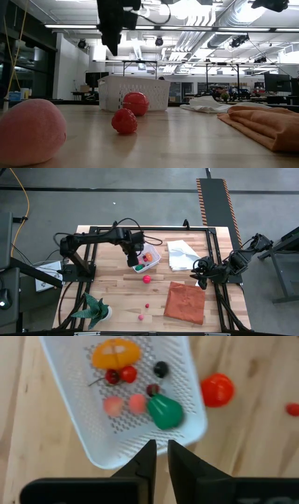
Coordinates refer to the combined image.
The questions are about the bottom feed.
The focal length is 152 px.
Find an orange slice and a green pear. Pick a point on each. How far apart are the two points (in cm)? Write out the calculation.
Orange slice: pixel (115, 353), depth ≈ 20.9 cm
Green pear: pixel (164, 412), depth ≈ 22.2 cm
Offset across the image ≈ 10.8 cm
Depth offset = 22.2 − 20.9 = 1.3 cm
Straight-line distance = √(offset across the image² + depth offset²) = √(10.8² + 1.3²) = 10.9 cm
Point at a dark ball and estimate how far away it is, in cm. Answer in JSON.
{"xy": [161, 368], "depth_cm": 23.1}
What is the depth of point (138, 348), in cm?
22.6
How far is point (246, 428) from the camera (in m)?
0.28
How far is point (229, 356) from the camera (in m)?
0.26
